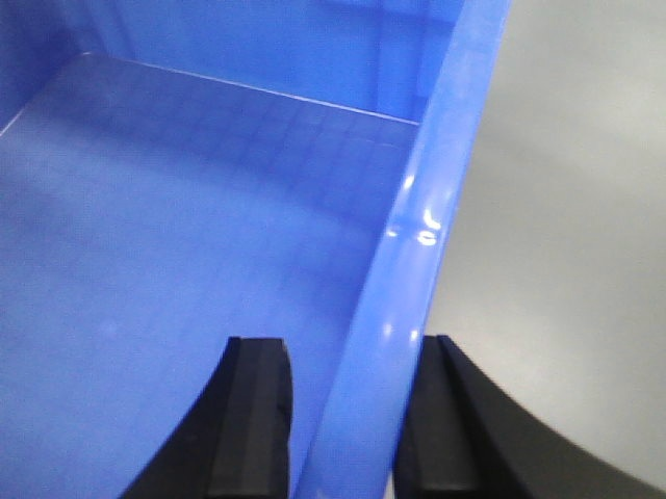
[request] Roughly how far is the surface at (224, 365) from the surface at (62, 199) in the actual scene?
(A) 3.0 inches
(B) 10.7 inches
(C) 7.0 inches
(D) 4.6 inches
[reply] B
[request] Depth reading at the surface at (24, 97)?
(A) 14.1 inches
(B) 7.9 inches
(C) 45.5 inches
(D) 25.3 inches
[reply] A
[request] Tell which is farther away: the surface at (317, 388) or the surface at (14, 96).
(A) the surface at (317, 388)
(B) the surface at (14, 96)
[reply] B
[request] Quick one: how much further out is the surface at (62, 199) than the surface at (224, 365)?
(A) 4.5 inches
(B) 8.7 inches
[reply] B
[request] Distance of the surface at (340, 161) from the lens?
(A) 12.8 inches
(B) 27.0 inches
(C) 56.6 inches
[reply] A
